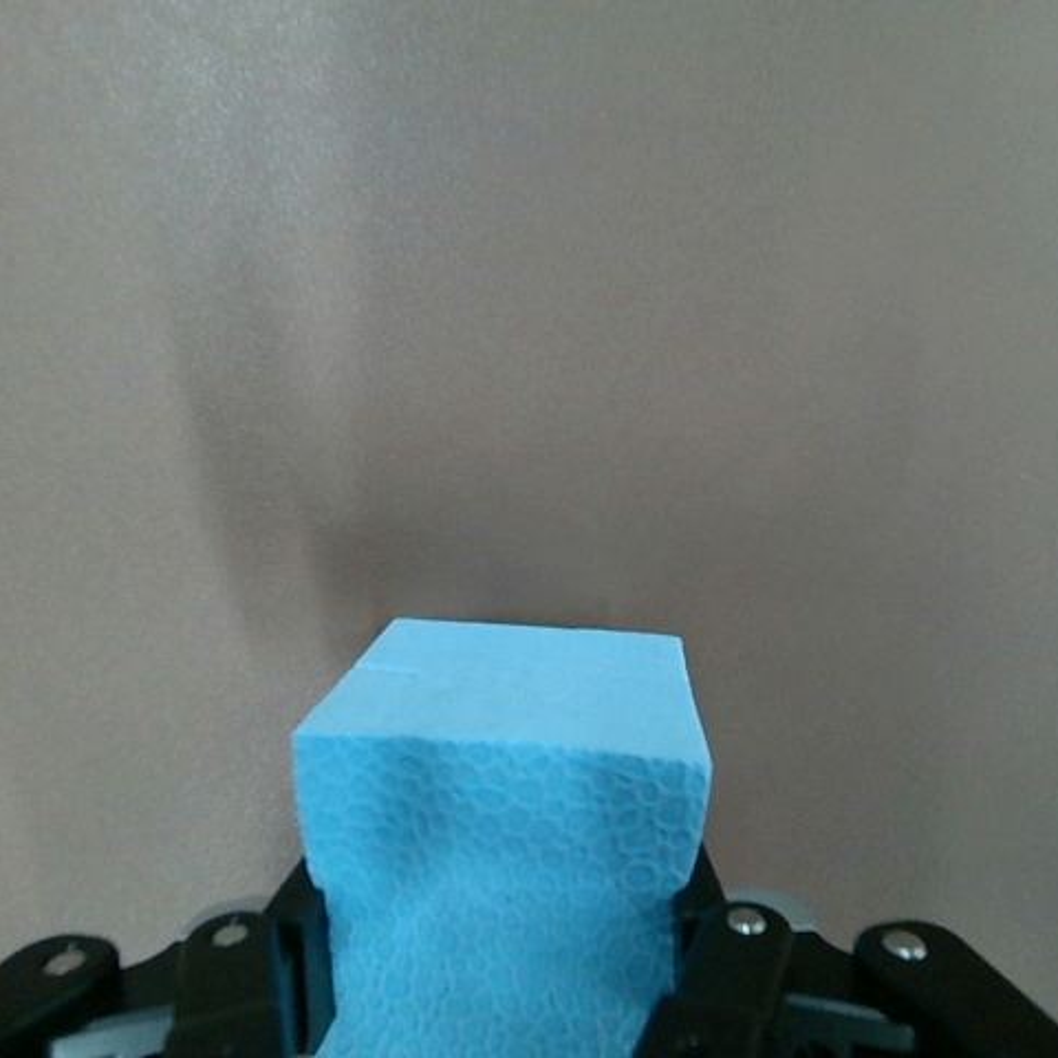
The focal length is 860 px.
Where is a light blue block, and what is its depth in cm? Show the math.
Pixel: (505, 776)
Opposite edges: (305, 838), (699, 838)
Size in pixels = 699 - 305 = 394 px
True size ≈ 5.7 cm
Distance = focal length · true size / size in pixels = 860 · 5.7 / 394 = 12.4 cm
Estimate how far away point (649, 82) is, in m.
0.162
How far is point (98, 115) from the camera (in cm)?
15.3
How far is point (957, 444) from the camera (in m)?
0.182
